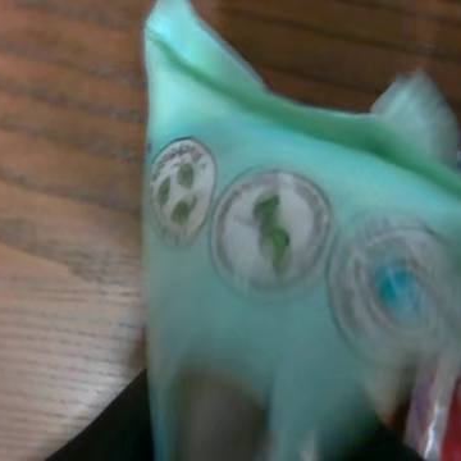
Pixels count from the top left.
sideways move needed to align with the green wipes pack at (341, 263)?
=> About 21 millimetres to the right, I think.
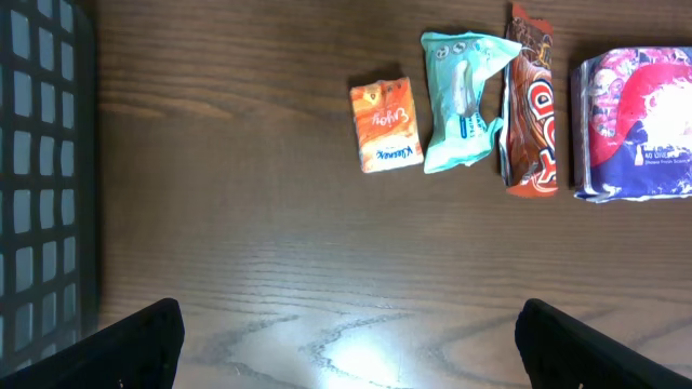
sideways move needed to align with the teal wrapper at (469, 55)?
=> About 98 millimetres to the right, I think.
